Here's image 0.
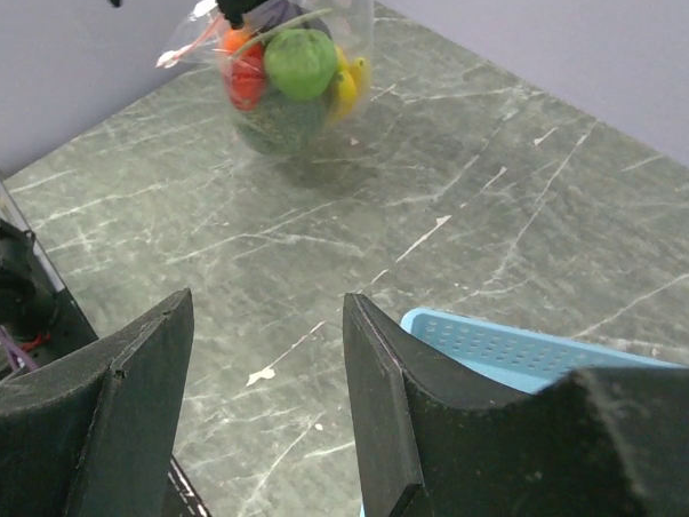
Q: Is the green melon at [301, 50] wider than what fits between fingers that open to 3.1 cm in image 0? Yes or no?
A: yes
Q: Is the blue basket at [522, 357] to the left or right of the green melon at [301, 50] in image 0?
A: right
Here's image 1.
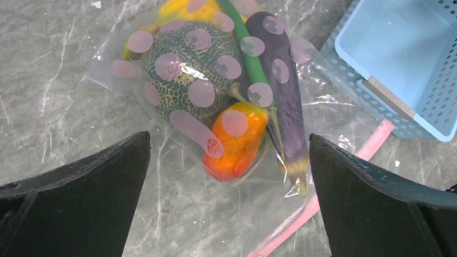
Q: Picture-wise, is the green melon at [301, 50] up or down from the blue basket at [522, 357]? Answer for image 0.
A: up
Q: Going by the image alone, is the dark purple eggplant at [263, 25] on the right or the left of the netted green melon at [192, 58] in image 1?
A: right
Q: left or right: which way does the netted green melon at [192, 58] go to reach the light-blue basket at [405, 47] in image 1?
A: right
